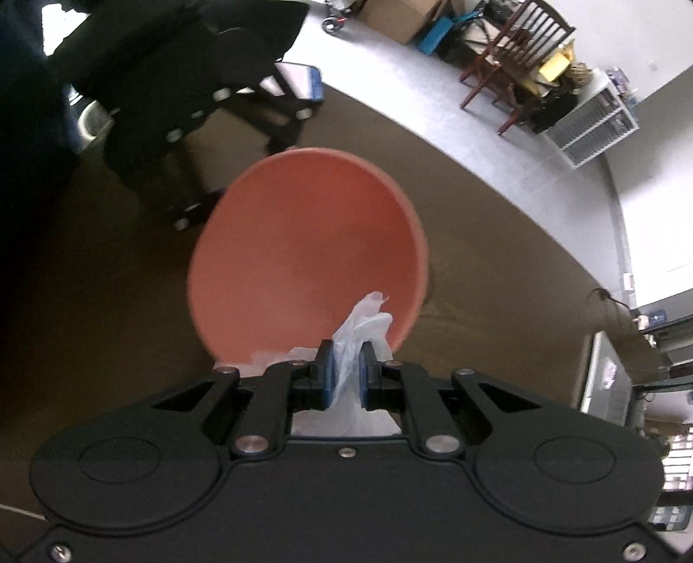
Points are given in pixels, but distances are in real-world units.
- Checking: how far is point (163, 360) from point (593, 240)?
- 3.01 metres.
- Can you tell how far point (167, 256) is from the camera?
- 0.22 metres.
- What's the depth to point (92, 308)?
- 0.19 metres.
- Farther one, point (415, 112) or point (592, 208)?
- Point (592, 208).
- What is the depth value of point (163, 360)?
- 0.20 metres.
